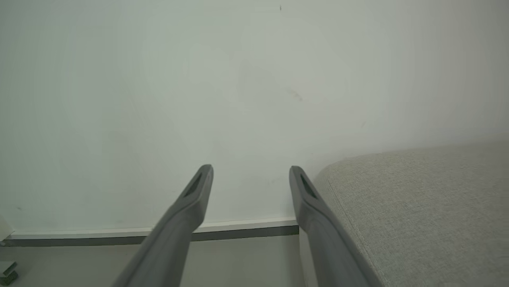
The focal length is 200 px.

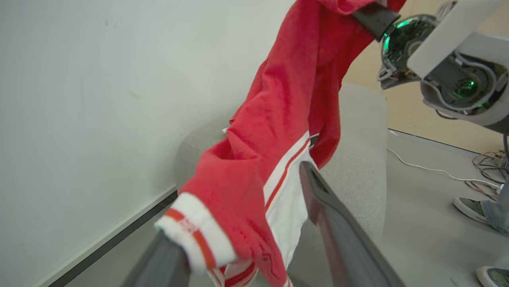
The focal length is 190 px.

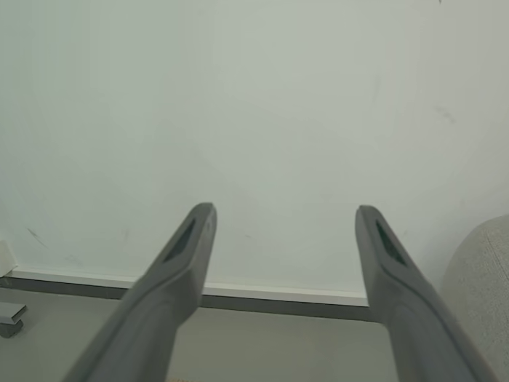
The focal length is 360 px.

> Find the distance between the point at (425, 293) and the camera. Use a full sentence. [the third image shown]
From where the picture was taken, the point at (425, 293) is about 74 mm away.
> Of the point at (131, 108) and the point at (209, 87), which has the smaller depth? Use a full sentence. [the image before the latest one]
Of the two, the point at (131, 108) and the point at (209, 87), the one nearest the camera is the point at (131, 108).
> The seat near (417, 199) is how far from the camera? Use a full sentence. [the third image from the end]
The z-distance from the camera to the seat near (417, 199) is 224 mm.
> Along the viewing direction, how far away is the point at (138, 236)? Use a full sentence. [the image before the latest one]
The z-distance from the camera to the point at (138, 236) is 638 mm.
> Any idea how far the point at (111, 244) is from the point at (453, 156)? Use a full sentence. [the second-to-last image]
distance from the point at (111, 244) to the point at (453, 156) is roughly 1912 mm
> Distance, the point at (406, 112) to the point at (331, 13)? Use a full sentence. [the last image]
The point at (406, 112) and the point at (331, 13) sit about 186 mm from each other.
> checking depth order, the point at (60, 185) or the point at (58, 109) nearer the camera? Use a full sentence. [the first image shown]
In the depth comparison of the point at (60, 185) and the point at (58, 109), the closer one is the point at (58, 109).
